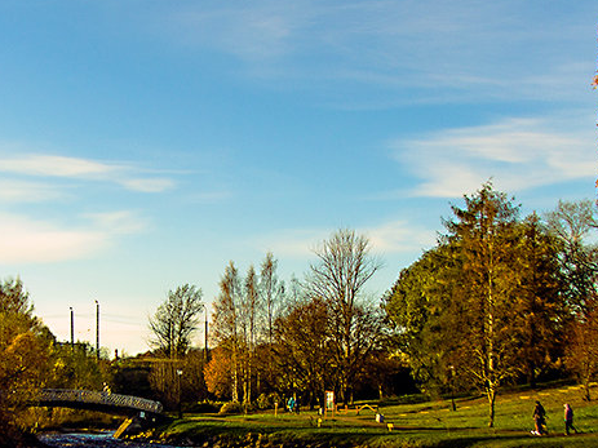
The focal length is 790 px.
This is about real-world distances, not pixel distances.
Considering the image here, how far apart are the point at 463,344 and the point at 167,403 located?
35.9 metres

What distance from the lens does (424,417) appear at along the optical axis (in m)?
53.9

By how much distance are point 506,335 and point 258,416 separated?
23.6 metres

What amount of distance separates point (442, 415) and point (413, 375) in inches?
582

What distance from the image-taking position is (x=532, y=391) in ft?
199

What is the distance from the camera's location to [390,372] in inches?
3003

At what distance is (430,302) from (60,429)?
3511cm

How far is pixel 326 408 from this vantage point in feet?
196

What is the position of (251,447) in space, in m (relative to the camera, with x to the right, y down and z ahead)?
(-3.05, 14.18, 48.87)

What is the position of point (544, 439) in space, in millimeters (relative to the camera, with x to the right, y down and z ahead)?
(11075, 9836, 35795)

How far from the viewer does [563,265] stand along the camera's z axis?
232ft

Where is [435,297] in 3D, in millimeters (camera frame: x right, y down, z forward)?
(11734, 6511, 68819)

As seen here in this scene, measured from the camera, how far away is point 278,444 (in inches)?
1861

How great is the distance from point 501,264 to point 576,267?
61.0 ft

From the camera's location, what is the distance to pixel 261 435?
163 feet

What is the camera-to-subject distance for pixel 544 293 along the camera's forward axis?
63846 millimetres

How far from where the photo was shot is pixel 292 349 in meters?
60.8
